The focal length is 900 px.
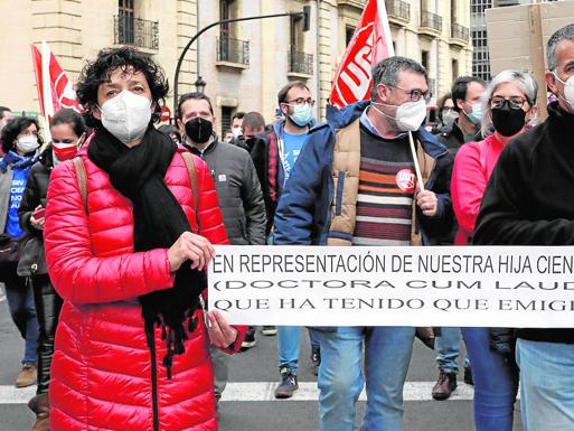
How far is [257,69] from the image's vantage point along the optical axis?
3045 centimetres

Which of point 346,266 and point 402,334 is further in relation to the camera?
point 402,334

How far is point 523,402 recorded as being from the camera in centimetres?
300

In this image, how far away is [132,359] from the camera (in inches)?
112

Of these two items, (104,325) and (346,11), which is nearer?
(104,325)

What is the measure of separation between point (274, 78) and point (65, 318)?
28.3 metres

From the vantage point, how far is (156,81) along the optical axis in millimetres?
3187

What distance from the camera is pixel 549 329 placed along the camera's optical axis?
2938 millimetres

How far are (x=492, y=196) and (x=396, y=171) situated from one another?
3.55 feet

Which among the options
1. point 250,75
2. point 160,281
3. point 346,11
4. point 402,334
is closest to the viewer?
point 160,281

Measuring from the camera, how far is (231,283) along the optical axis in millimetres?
3145

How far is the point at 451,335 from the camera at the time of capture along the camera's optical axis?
5946 millimetres

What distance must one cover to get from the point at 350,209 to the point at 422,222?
348mm

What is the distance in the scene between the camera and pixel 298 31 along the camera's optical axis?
33.1 meters

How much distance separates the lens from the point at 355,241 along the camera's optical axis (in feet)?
13.3

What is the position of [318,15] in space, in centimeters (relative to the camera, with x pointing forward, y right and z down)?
(3408, 119, -762)

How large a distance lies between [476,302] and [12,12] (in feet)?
71.6

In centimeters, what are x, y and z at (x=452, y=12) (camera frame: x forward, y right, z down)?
(4956, 918, -1122)

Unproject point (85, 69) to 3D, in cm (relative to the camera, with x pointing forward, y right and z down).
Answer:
(317, -71, -51)

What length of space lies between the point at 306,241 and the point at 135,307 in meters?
1.36

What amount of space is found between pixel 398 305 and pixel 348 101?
14.6 ft

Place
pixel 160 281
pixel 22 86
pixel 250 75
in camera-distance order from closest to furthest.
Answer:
pixel 160 281 < pixel 22 86 < pixel 250 75

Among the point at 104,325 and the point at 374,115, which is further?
the point at 374,115
